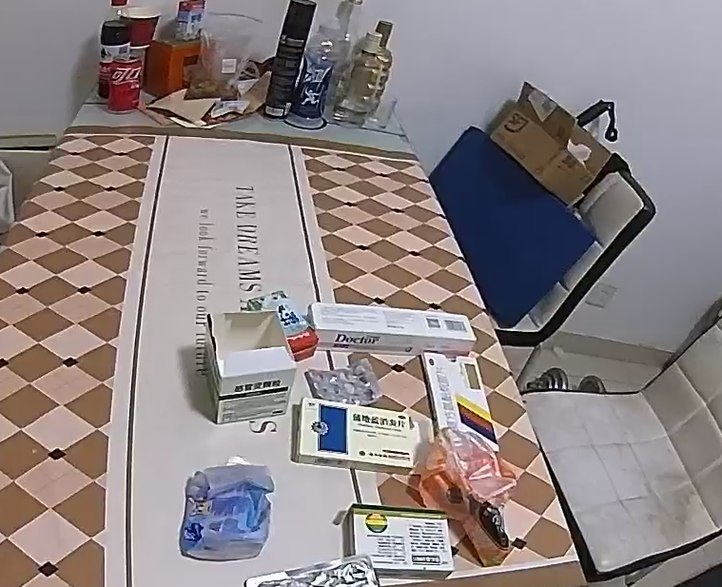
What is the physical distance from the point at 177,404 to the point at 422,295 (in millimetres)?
390

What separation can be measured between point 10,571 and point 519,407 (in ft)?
1.997

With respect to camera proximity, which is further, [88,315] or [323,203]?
[323,203]

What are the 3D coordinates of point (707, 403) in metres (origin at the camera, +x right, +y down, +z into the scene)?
(0.777, 0.210, 1.136)

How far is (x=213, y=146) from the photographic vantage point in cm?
101.9

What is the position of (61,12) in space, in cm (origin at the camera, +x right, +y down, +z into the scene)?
(-63.4, -65.0, 104.7)

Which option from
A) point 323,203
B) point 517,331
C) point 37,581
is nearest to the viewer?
point 37,581

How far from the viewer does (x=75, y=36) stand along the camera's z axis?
1.094 m

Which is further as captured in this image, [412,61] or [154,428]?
[412,61]

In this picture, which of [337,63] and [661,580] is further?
[661,580]

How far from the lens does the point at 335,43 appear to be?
1.120 metres

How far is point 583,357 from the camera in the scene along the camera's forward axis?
6.863ft

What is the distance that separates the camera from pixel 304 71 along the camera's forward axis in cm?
111.5

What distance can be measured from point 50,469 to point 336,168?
2.399 ft

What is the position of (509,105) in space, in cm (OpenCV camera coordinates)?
(35.2, -48.2, 137.3)

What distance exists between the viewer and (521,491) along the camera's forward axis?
24.26 inches

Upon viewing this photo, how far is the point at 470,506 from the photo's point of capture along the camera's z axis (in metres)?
0.545

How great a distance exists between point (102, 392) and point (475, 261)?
1.012 m

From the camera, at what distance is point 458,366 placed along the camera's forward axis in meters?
0.733

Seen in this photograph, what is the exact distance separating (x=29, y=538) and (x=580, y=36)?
1.425 metres

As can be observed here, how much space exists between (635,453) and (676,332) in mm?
1145

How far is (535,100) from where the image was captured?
125.7 centimetres

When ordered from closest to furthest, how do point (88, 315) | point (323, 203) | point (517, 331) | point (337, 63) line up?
point (88, 315) → point (323, 203) → point (337, 63) → point (517, 331)
